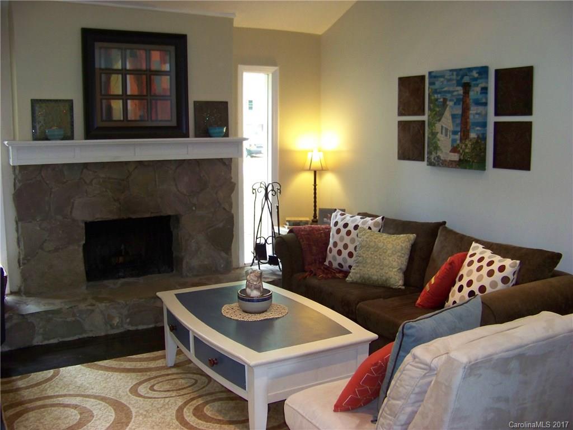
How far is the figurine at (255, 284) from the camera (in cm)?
354.6
